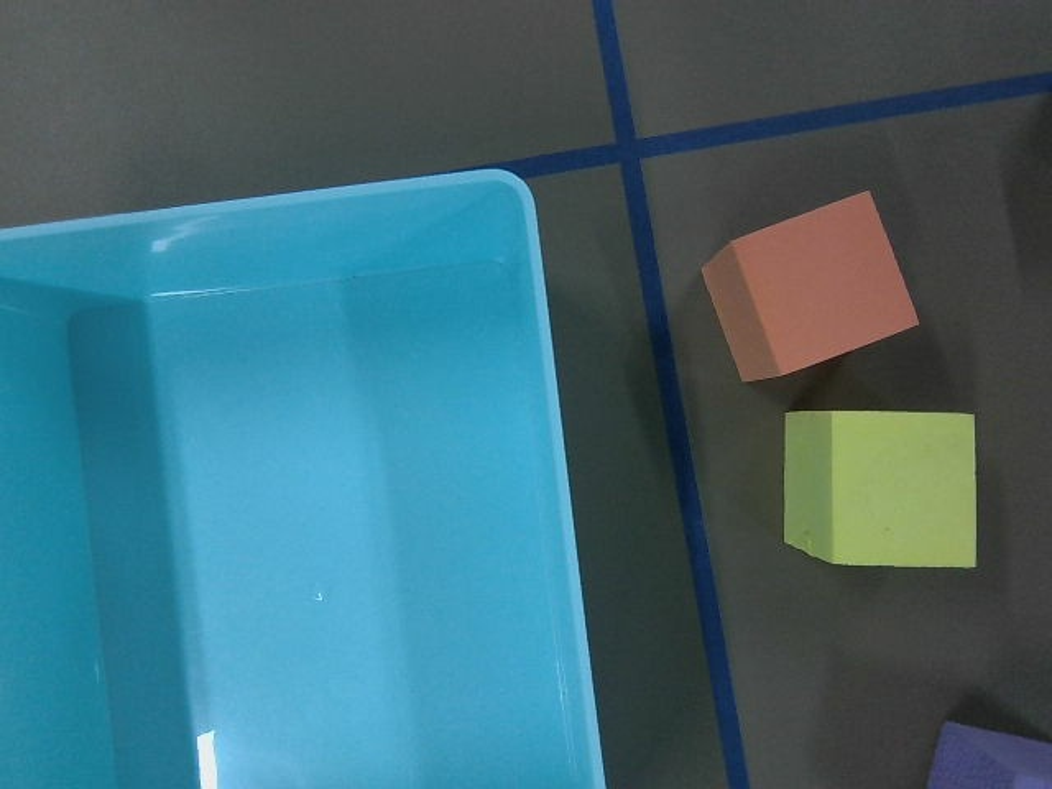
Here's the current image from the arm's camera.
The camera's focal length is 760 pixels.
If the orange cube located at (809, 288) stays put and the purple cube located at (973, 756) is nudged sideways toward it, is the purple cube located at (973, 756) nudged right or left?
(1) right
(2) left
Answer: 2
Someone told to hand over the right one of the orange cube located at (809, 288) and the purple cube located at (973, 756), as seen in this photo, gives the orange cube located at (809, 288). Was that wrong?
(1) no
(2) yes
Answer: 2
